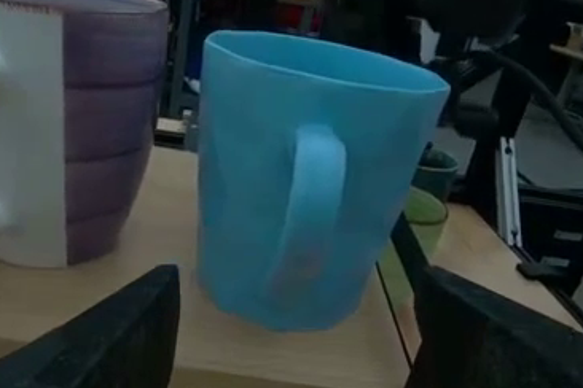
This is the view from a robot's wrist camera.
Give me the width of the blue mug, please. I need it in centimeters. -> Approx. 7.6cm.
